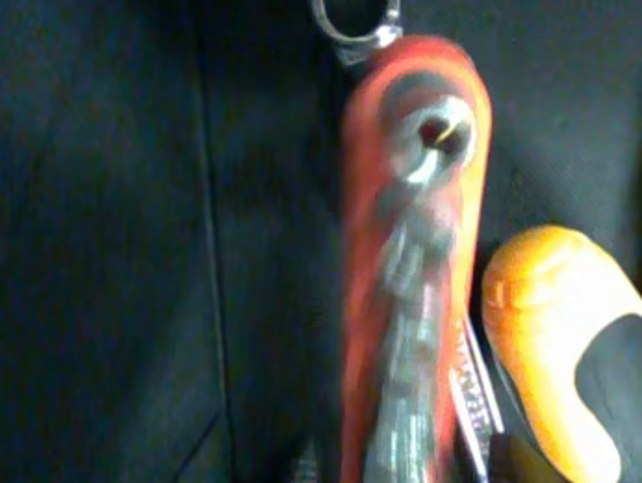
Only counting the approach direction, the screwdriver near (590, 400) is forward of the fingertip plane by 0.9 cm.
To center the screwdriver near (590, 400) on the tool axis, the gripper moves 3.2 cm right and 0.5 cm up.
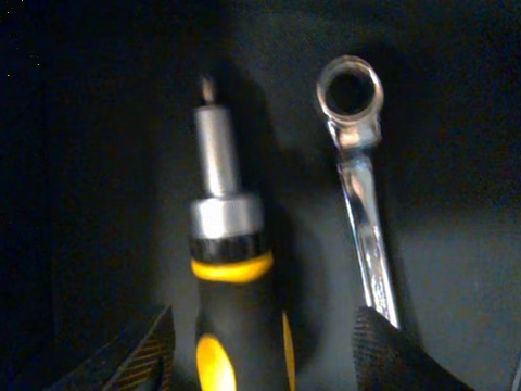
Only counting the approach direction, the wrench near (364, 206) is forward of the fingertip plane by 3.0 cm.
To center the wrench near (364, 206) on the tool axis, the gripper moves 3.3 cm right and 2.0 cm up.
